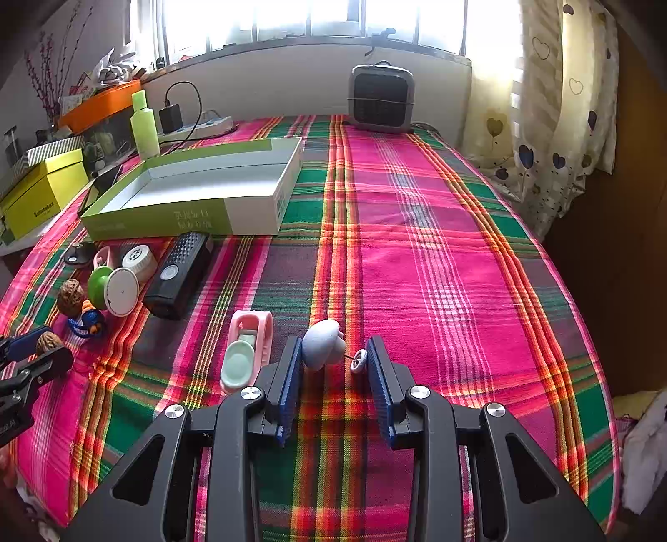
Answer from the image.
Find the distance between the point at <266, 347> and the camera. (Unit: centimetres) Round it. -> 12 centimetres
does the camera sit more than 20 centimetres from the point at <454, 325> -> no
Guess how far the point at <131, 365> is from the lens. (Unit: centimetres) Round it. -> 12 centimetres
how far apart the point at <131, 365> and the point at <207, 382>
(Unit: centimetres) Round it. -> 6 centimetres
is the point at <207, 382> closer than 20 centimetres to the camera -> yes
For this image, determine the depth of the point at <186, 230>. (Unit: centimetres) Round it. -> 19 centimetres
